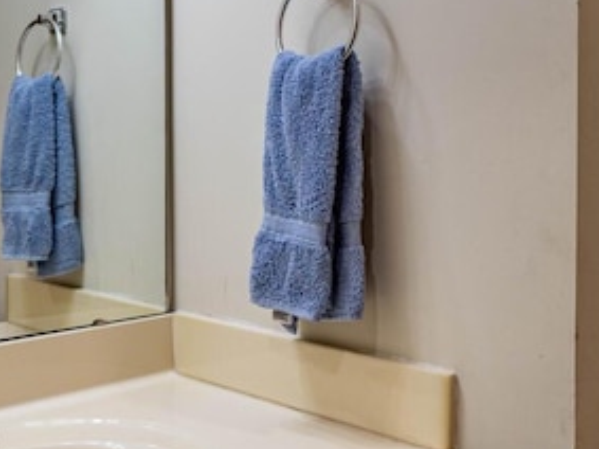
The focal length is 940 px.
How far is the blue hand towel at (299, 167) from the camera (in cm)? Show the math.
Opposite edges: (308, 54), (308, 323)
Actual span ≈ 35.4 cm
Apparent span = 323 - 54 = 269 px
Depth = focal length * actual span / apparent span = 940 * 35.4 / 269 = 123.7 cm
